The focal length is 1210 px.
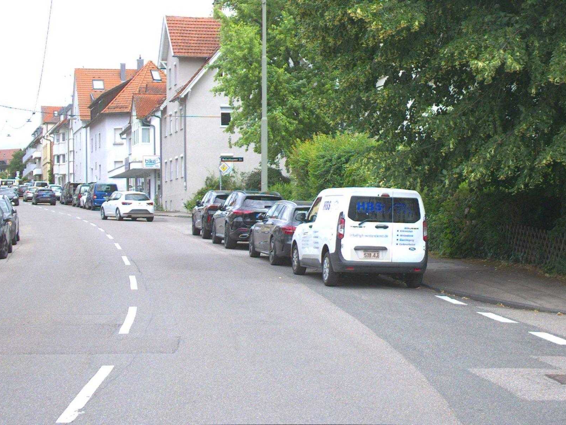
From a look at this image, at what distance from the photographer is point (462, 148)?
69.4 ft

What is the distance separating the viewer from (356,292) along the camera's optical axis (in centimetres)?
2116

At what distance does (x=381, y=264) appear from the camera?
21259mm

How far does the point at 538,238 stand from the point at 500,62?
205 inches

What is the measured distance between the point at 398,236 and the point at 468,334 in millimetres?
6344

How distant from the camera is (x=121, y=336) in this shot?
14.2m

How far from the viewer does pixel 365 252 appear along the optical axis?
2113 cm

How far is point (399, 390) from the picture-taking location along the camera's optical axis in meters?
10.1

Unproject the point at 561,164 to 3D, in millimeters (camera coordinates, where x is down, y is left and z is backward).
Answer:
(-862, -5059, -21926)

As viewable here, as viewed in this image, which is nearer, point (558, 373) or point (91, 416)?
point (91, 416)

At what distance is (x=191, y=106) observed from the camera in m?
75.0

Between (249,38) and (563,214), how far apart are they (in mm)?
33096

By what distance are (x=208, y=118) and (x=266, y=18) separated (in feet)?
46.2

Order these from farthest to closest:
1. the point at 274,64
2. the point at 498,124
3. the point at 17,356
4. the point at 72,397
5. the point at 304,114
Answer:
the point at 304,114
the point at 274,64
the point at 498,124
the point at 17,356
the point at 72,397

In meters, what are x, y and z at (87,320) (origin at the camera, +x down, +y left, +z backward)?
(1.39, 2.53, -15.73)

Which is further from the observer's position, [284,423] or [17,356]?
[17,356]

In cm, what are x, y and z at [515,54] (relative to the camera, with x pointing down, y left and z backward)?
(-263, -390, -2024)

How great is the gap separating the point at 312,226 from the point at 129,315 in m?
8.27

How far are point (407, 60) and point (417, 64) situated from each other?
1.01 ft

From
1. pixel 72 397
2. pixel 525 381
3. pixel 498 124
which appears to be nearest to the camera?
pixel 72 397

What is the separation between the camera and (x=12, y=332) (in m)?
14.6

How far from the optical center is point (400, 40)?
2189 centimetres

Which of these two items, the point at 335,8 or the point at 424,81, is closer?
the point at 424,81
